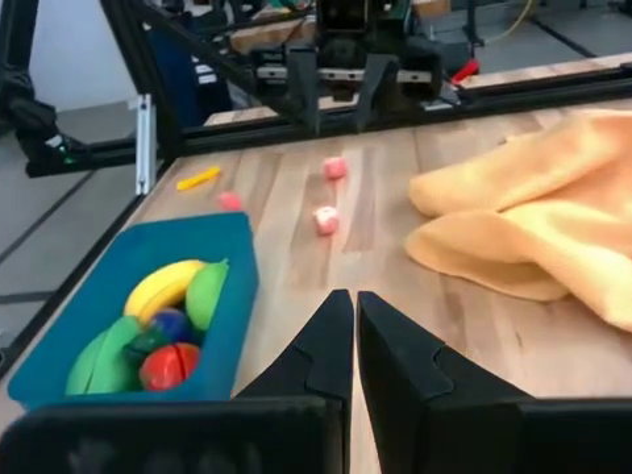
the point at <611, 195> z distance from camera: 369 mm
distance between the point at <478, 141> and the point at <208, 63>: 391 mm
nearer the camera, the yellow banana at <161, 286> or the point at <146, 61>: The yellow banana at <161, 286>
